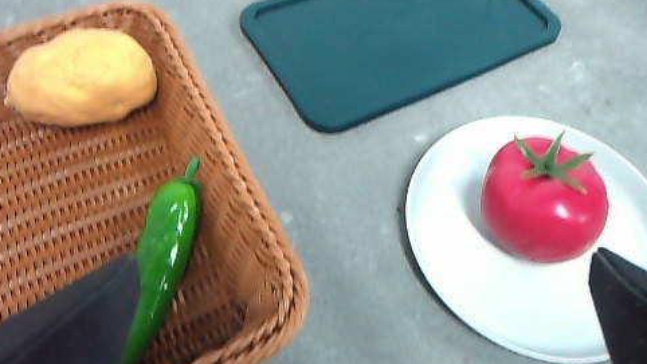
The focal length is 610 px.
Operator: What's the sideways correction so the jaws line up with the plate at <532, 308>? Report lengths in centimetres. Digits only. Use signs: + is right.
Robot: +10.6
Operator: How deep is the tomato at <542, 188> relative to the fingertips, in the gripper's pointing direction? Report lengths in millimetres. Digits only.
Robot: 237
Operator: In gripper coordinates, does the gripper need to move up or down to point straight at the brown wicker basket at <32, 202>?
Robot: down
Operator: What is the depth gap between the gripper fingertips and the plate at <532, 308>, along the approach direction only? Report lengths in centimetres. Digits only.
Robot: 22.4
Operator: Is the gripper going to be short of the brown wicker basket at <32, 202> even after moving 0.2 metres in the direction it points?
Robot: Yes
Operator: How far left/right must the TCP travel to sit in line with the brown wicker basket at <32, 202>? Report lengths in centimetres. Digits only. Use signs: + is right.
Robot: -22.2
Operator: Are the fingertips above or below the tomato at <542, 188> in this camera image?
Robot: Below
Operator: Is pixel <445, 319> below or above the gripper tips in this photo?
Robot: Below
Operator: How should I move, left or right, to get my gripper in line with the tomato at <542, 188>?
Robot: right
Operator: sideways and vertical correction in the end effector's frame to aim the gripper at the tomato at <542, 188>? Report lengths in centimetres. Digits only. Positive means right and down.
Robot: [+10.9, +10.2]
